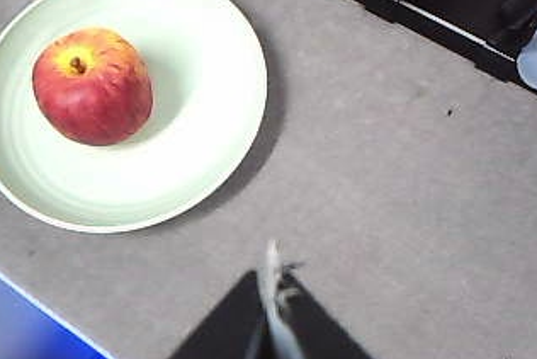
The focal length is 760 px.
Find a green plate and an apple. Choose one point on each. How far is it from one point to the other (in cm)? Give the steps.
Green plate: at (201, 51), depth ≈ 54.3 cm
Apple: at (92, 84), depth ≈ 46.7 cm
Difference in the image plane ≈ 6.6 cm
Depth difference = 54.3 - 46.7 = 7.6 cm
Straight-line distance = sqrt(difference in the image plane^2 + depth difference^2) = sqrt(6.6^2 + 7.6^2) = 10.1 cm
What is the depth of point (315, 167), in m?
0.508
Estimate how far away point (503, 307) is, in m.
0.461
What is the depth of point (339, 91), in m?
0.530
